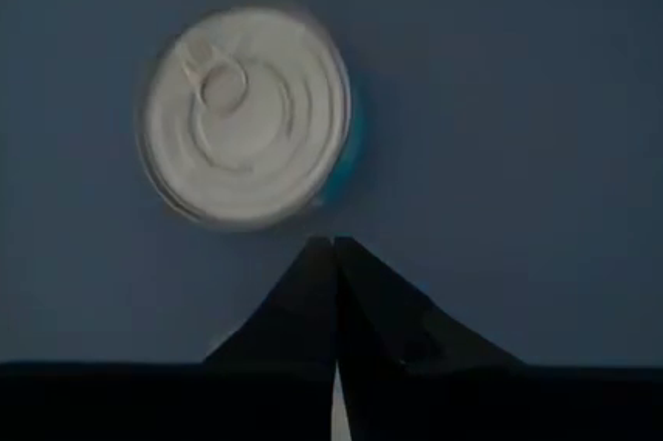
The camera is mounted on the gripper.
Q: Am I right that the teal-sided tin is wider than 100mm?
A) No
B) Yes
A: A) No
